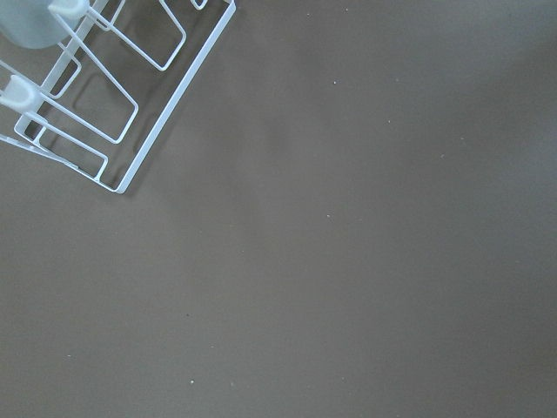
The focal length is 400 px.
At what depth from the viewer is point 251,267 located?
1.260 feet

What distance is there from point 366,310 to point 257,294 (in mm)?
102

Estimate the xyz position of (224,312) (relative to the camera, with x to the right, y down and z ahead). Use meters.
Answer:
(-0.051, 0.095, 0.382)

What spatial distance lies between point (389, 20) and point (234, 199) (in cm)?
23.2

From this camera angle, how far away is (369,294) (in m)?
0.374

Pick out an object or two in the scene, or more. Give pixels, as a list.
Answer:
- wire rack (105, 96)

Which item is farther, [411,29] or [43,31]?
[411,29]

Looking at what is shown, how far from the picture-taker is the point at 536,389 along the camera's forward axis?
1.165 feet

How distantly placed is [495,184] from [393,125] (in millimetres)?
108

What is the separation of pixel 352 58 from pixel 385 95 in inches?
1.94

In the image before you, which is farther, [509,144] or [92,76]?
[92,76]

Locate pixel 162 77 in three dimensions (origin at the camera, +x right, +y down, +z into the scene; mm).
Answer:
(-118, -136, 409)

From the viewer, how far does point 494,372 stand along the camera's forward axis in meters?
0.359

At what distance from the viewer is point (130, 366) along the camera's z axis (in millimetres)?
384

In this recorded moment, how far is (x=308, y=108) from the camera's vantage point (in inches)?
15.54

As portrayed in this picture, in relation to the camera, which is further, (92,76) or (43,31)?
(92,76)

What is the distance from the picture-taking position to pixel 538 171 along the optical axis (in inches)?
14.67

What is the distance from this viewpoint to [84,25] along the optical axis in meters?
0.411
